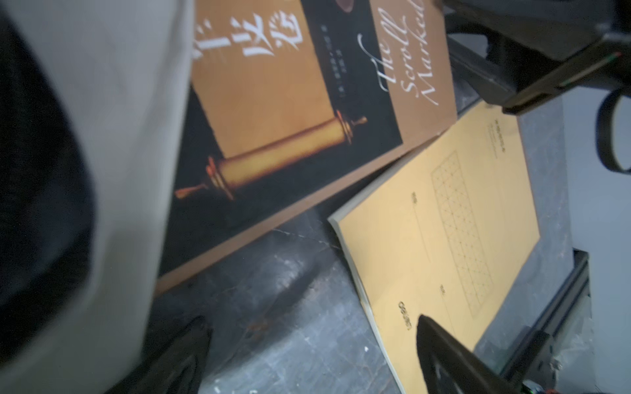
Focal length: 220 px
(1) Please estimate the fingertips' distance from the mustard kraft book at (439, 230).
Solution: 131 millimeters
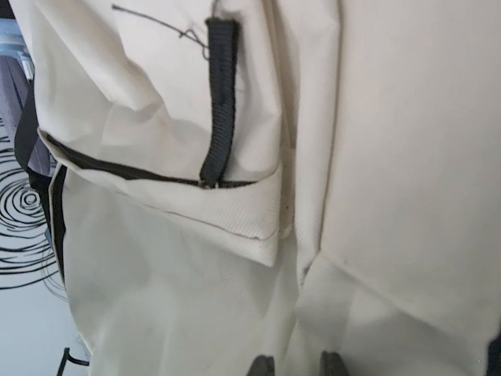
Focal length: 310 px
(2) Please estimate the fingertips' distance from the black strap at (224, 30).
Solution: 96 millimeters
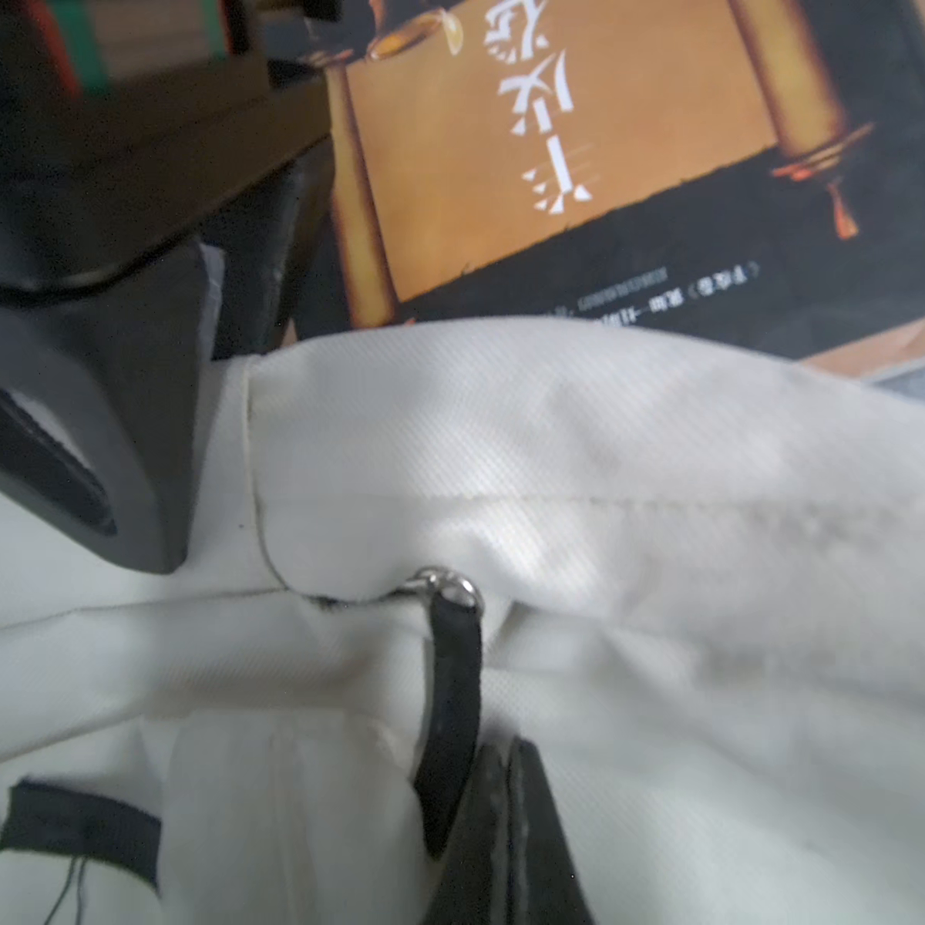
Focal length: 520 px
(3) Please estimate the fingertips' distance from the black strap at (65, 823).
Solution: 90 millimeters
